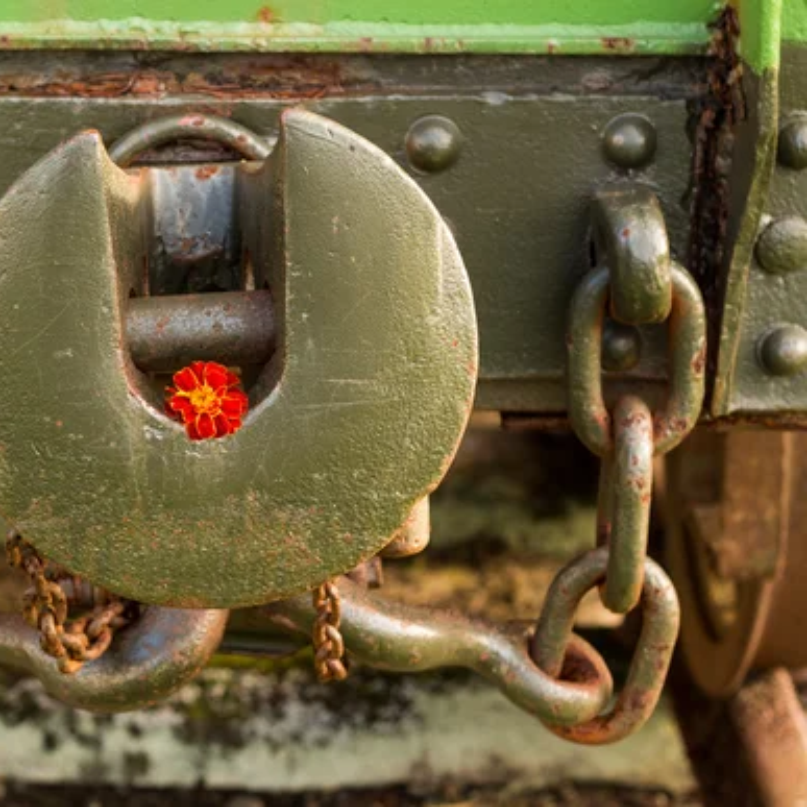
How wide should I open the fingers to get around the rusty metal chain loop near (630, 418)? The span of the rusty metal chain loop near (630, 418) from edge to edge is 6.8 cm.
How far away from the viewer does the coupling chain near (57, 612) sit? The coupling chain near (57, 612) sits 141.0 cm from the camera.
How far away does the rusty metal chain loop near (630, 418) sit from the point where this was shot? Looking through the camera, the rusty metal chain loop near (630, 418) is about 141.7 cm away.
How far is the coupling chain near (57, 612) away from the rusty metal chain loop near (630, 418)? Between the coupling chain near (57, 612) and the rusty metal chain loop near (630, 418), the distance is 33.8 cm.
